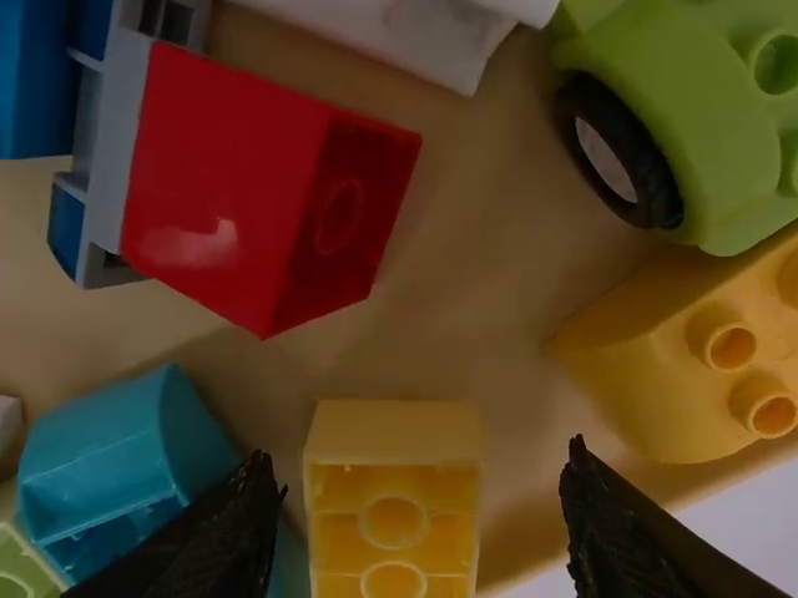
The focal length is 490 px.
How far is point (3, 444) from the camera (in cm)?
10.3
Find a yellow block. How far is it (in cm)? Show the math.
Pixel: (393, 497)
Edges: (304, 498), (479, 498)
Apparent size = 479 - 304 = 175 px
Real size ≈ 3.2 cm
Distance from the camera = focal length · real size / apparent size = 490 · 3.2 / 175 = 9.0 cm
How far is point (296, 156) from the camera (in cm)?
6.2
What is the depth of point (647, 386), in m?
0.086
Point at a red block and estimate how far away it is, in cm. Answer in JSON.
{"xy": [236, 199], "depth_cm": 6.6}
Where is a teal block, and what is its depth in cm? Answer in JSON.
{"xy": [126, 462], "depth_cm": 8.7}
